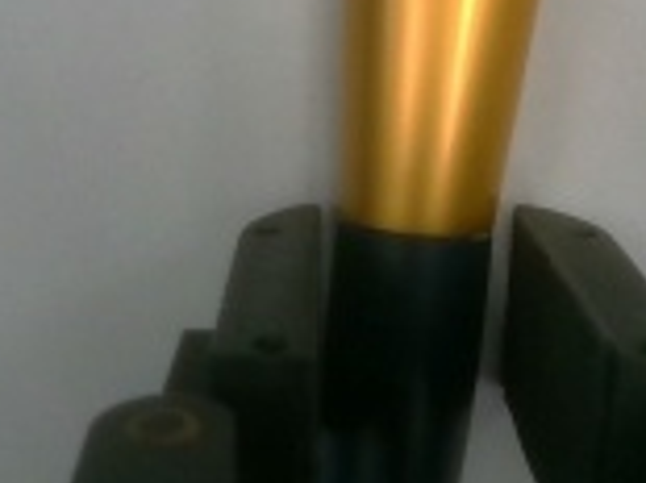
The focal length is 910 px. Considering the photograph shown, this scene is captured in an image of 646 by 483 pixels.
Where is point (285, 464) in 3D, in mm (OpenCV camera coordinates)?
(-3, 17, 71)

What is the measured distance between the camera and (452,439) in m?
0.09

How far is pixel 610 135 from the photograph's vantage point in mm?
109

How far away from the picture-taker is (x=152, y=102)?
0.353 ft

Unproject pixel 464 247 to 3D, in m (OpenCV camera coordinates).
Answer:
(0.013, 0.001, 0.086)

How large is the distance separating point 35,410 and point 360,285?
0.173 ft

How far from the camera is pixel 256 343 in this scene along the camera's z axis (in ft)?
0.24

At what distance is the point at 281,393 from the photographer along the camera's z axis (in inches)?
2.75

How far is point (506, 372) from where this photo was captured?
0.10 m

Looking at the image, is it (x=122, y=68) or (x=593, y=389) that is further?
(x=122, y=68)

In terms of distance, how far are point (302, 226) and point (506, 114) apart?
0.90 inches

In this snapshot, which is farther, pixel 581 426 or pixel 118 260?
pixel 118 260

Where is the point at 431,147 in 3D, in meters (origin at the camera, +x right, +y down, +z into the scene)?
(0.010, -0.009, 0.082)

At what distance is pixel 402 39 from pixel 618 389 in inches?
1.38

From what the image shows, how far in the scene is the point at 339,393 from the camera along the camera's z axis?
9.0 centimetres

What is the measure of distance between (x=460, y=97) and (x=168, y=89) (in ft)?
0.13

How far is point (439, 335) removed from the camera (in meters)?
0.09

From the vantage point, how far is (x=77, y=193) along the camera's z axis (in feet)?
0.36

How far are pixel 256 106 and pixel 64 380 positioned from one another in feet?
0.14

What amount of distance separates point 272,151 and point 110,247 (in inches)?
0.91

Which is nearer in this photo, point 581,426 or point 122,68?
point 581,426
